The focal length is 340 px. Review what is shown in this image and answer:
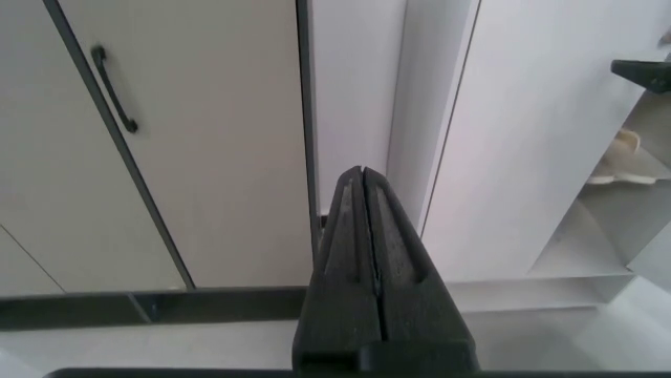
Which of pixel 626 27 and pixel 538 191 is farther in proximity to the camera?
pixel 538 191

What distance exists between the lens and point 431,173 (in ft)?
1.52

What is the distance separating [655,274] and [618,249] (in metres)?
0.07

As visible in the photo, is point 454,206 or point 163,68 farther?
point 454,206

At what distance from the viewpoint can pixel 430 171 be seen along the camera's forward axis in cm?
46.5

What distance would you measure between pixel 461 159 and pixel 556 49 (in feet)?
0.52

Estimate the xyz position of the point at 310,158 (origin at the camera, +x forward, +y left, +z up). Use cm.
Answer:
(44.6, 3.2, 4.7)

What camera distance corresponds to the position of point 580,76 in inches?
15.34

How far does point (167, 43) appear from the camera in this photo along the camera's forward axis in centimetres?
35.1

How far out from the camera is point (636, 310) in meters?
0.74

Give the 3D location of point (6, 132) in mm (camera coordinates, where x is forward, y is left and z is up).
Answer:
(409, 399, 75)

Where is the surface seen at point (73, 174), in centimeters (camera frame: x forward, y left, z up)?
(45.2, 35.0, 2.6)

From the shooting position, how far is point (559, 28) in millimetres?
354

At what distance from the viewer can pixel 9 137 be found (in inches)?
16.24

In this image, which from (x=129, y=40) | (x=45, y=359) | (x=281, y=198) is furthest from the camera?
(x=45, y=359)

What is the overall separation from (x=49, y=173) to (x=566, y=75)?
0.66m

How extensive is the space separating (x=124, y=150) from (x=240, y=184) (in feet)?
0.49

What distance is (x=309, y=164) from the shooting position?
1.486 feet

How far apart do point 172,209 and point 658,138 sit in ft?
2.73

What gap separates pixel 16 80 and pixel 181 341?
0.53m

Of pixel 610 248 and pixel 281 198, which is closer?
pixel 281 198

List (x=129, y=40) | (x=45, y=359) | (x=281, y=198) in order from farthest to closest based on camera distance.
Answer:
(x=45, y=359), (x=281, y=198), (x=129, y=40)

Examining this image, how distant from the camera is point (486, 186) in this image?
1.608ft
